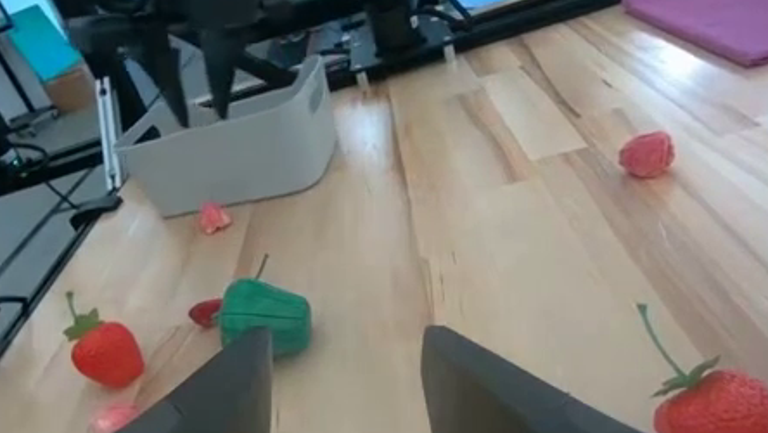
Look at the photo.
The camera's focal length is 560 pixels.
[request] Quick one: lateral offset from the jaws to the thin green stem at (642,307)?
[reply] 0.151 m right.
[request] does the gripper need to shift right to line up with the strawberry at (108,359)
[reply] No.
[request] Give the vertical distance between the gripper's pointing direction and the strawberry at (108,359) in the hand-mounted camera view.
[reply] 0.132 m down.
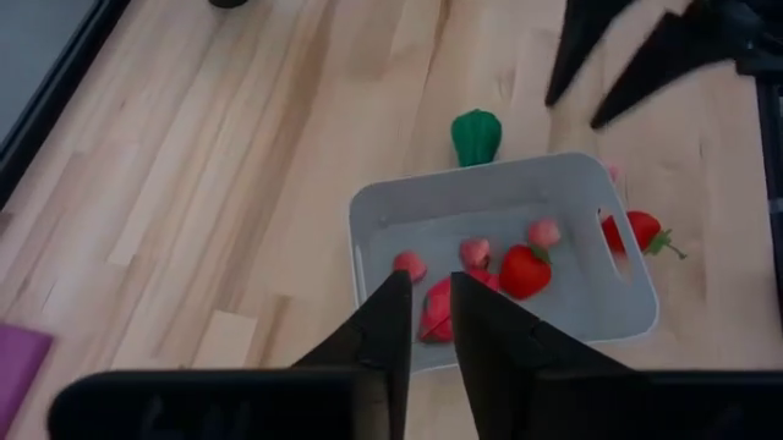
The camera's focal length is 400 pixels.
[request] Quick one: lateral offset from the jaws to the red strawberry at (474,248)?
[reply] 0.056 m right.
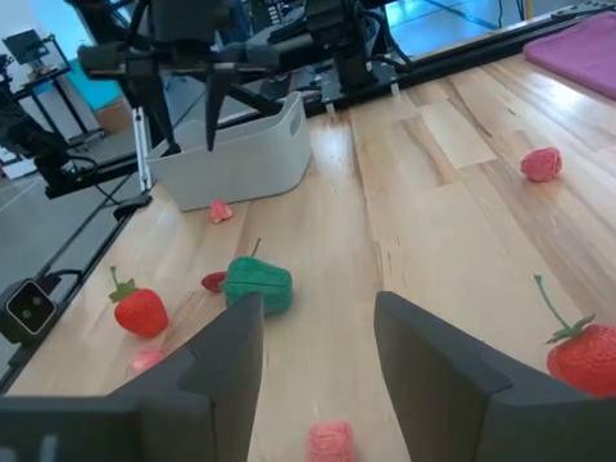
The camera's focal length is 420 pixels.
[request] Quick one: lateral offset from the jaws to the strawberry at (141,316)?
[reply] 0.133 m left.
